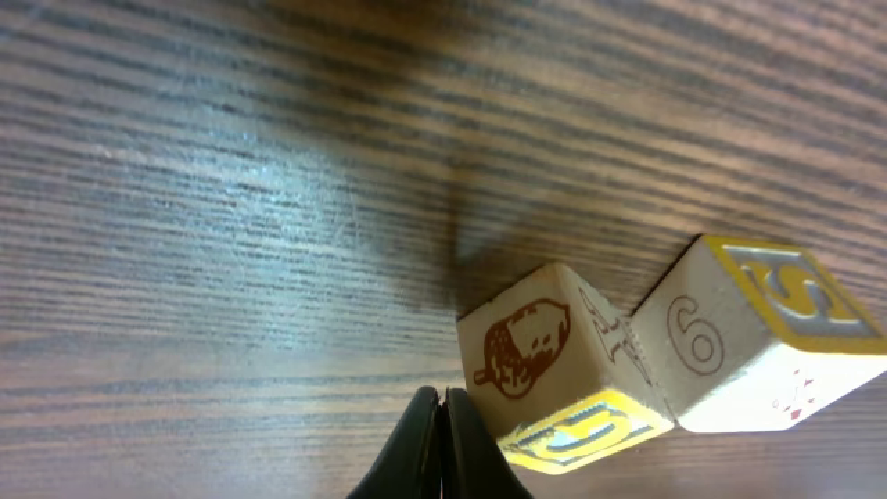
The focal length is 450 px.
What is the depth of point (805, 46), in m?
0.068
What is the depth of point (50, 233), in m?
0.076
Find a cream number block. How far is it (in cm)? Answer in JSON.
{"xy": [758, 340], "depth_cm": 8.0}
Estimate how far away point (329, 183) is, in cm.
7.6
